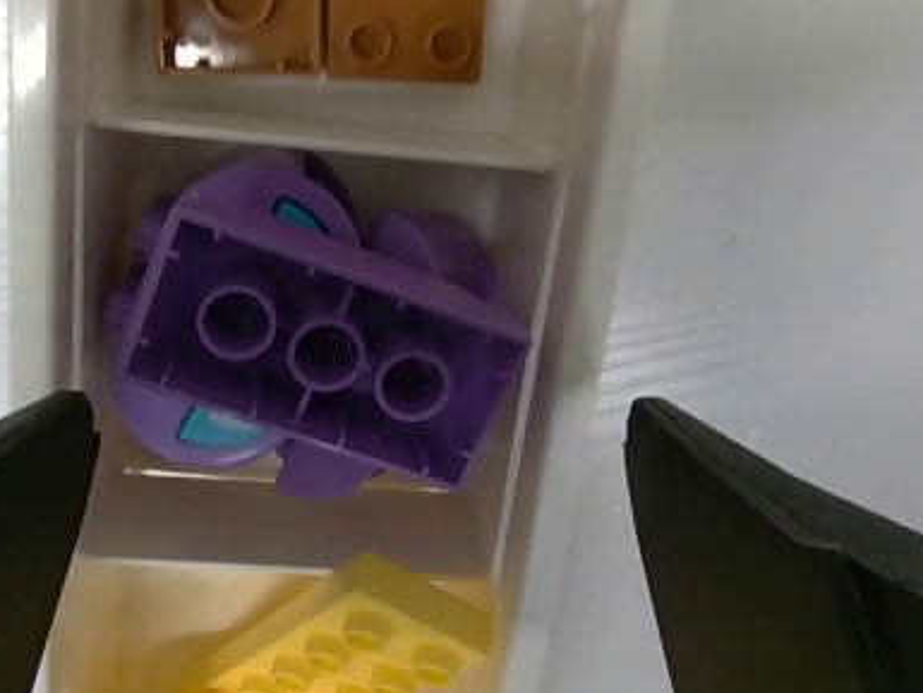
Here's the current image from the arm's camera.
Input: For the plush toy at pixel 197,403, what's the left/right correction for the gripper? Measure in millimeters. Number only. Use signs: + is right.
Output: plush toy not found
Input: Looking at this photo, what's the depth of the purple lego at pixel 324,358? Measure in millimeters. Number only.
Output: 163
